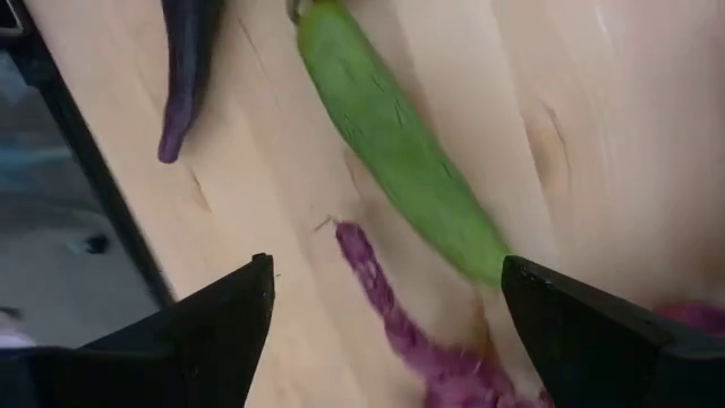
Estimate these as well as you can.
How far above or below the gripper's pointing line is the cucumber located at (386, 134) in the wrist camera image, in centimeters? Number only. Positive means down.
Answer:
-2.8
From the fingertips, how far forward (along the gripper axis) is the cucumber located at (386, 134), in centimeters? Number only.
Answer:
6.8
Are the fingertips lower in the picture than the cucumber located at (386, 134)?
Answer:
yes
